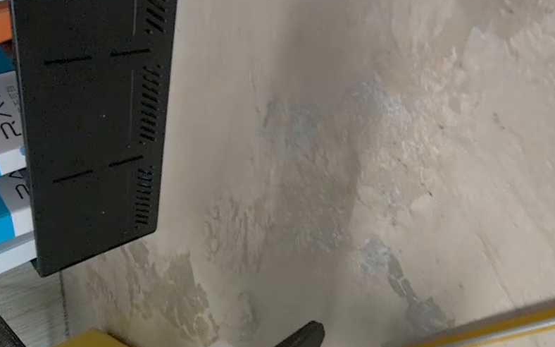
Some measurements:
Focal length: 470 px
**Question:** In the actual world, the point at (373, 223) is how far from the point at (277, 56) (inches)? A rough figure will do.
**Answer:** approx. 4 inches

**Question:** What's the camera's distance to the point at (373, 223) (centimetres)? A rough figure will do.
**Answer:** approx. 23 centimetres

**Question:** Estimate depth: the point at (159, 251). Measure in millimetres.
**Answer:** approx. 445 millimetres

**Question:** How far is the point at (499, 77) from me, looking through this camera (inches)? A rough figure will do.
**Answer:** approx. 6 inches

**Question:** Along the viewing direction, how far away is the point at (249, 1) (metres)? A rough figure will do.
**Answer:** approx. 0.26 metres

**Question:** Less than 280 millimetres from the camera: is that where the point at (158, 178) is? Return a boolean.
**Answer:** false

